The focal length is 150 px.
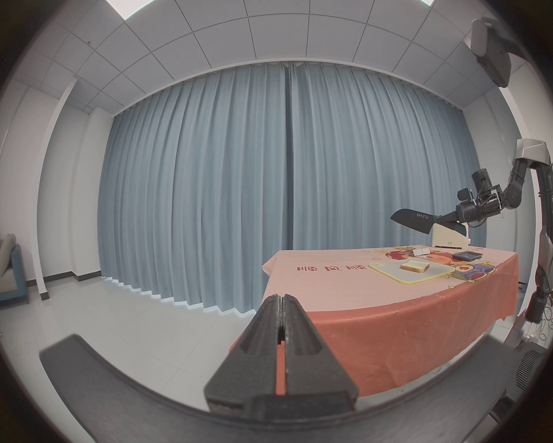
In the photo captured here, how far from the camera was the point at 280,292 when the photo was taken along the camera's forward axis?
307 mm

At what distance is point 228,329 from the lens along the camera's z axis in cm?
103.5

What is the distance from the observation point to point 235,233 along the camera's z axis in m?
1.320

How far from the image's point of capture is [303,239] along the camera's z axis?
49.83 inches

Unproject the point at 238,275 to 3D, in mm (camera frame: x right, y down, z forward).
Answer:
(-343, 504, 1306)

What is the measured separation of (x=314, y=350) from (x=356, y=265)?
0.523 meters

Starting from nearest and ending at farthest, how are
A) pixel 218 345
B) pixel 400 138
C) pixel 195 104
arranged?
pixel 218 345 → pixel 400 138 → pixel 195 104

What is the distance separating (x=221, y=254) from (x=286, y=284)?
1.098 meters

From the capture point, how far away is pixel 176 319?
1063 millimetres

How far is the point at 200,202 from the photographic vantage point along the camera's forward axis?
4.362 feet

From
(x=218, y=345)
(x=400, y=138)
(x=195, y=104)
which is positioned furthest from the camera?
(x=195, y=104)

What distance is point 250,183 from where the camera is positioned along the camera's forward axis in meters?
1.320

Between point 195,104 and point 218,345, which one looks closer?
point 218,345

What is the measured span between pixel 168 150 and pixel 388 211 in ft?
7.869

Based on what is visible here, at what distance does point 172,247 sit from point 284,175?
1.326m

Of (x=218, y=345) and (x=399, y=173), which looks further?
(x=399, y=173)

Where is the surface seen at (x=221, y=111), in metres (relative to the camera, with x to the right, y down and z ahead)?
(-0.593, -1.181, 1.338)

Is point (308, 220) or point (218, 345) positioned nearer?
point (218, 345)

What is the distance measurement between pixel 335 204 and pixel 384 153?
776mm

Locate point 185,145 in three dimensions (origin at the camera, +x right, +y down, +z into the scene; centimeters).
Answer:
(-96.8, -80.3, 135.4)

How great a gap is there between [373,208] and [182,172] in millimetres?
1906

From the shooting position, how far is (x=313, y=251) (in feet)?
2.507

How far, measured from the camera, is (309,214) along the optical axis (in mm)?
1276
